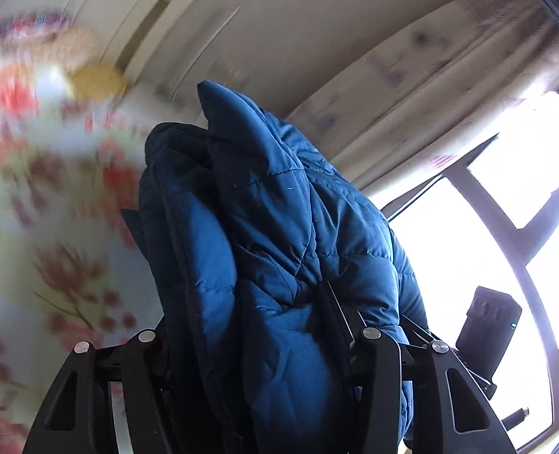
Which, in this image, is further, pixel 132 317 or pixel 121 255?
pixel 121 255

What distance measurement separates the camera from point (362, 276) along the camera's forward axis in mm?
109

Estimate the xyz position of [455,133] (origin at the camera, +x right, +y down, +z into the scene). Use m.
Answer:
(0.480, -0.254, 0.475)

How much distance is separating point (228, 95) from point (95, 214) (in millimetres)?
168

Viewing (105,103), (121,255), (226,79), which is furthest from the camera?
(226,79)

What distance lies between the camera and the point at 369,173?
61.0 cm

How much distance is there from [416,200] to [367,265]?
1074mm

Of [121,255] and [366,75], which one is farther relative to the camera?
[366,75]

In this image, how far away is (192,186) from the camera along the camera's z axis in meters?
0.095

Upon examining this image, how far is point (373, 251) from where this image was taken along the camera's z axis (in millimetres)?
117

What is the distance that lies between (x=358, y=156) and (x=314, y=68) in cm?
55.5

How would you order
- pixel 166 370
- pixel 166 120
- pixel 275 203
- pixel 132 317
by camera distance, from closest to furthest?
pixel 166 370 < pixel 275 203 < pixel 132 317 < pixel 166 120

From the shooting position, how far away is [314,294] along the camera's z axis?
3.98 inches

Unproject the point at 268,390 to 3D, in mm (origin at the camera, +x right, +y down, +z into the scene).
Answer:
(-3, 53, 63)

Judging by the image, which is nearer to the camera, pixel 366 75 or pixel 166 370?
pixel 166 370

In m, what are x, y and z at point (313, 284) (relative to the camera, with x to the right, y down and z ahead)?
(0.015, 0.025, 0.101)

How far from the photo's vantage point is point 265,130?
100mm

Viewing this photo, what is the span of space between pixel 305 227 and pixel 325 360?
0.054 metres

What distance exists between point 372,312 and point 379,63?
3.305ft

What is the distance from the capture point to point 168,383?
6.0 centimetres

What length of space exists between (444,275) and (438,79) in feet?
2.703

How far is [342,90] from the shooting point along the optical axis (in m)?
0.788

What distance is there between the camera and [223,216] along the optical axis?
3.78 inches
